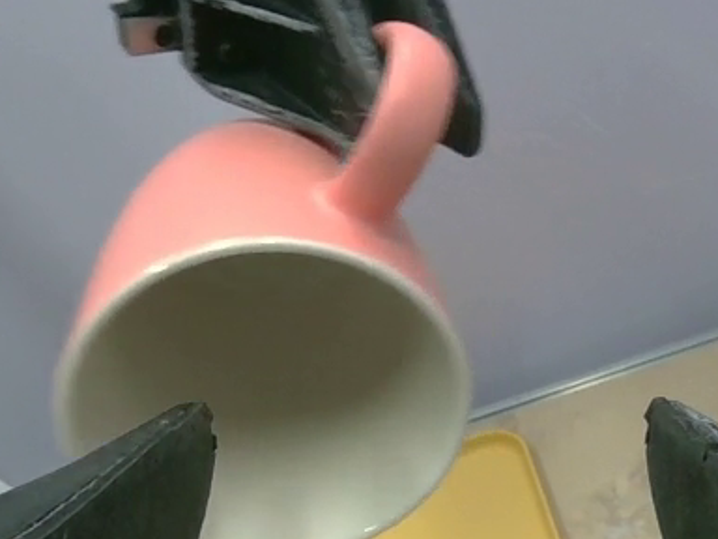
* **the spot at (122, 188) distance to camera:** 66 centimeters
* **the spot at (28, 536) or the spot at (371, 487) farther away:** the spot at (371, 487)
* **the spot at (417, 515) distance from viewpoint:** 61 centimeters
* **distance from camera to the spot at (77, 285):** 70 centimeters
